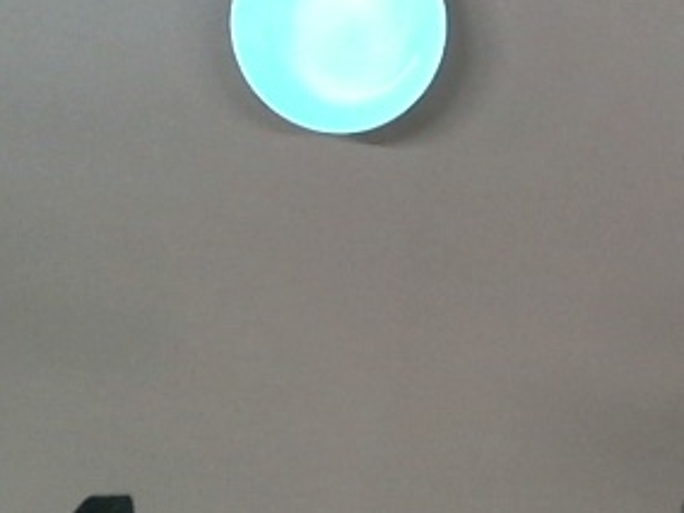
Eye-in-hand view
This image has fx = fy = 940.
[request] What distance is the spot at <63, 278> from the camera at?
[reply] Roughly 0.608 meters.
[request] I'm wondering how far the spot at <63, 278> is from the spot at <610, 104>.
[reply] Around 0.351 meters.
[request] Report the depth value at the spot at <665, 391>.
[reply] Estimated at 0.553 meters.
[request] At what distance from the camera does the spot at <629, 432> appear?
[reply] 0.561 meters.
